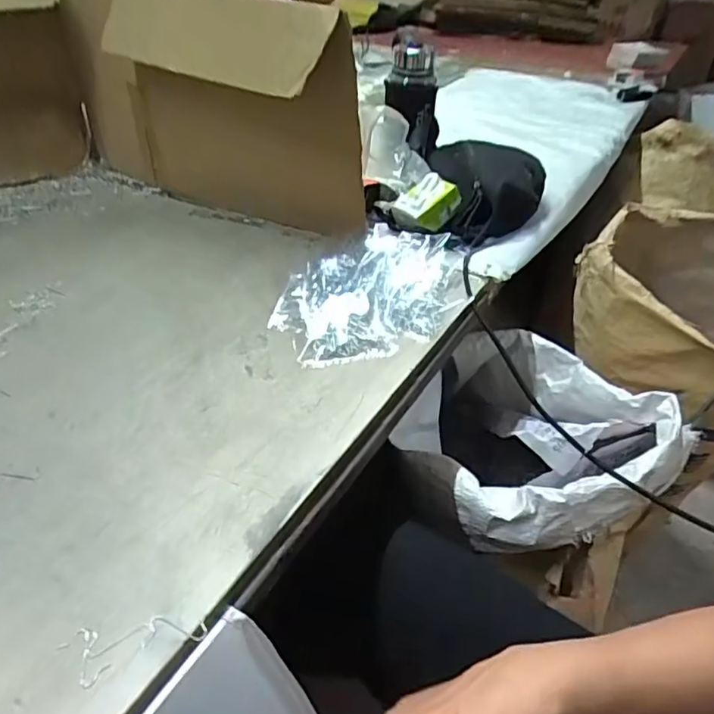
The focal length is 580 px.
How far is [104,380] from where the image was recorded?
525 mm

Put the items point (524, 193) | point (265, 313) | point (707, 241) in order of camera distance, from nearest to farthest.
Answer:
point (265, 313), point (524, 193), point (707, 241)

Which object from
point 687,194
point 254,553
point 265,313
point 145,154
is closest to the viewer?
point 254,553

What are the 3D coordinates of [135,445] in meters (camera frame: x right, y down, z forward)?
(-0.176, 0.070, 0.459)

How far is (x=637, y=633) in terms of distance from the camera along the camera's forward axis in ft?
1.14

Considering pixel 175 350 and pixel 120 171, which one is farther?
pixel 120 171

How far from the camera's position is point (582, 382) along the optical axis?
67.6cm

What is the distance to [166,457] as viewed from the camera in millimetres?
445

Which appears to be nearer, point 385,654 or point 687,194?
point 385,654

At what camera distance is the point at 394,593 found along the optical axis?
1.741 feet

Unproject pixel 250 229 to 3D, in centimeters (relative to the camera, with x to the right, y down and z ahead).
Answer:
(-14.1, -16.9, 77.2)

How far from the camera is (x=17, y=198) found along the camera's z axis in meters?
0.85

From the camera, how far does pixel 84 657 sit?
0.33 meters

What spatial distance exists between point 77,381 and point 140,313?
0.11m

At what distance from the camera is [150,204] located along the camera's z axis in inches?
33.11

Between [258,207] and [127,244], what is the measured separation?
19.4cm

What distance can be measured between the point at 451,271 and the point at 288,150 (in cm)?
23.5

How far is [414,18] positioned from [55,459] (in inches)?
97.00

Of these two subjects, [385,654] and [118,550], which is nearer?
[118,550]

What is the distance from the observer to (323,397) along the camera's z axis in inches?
19.78

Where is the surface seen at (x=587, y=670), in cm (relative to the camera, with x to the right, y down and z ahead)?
(12.6, 17.1, 30.8)

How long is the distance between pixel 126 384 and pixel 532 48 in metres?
2.14

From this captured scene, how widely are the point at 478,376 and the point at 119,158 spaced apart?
656mm
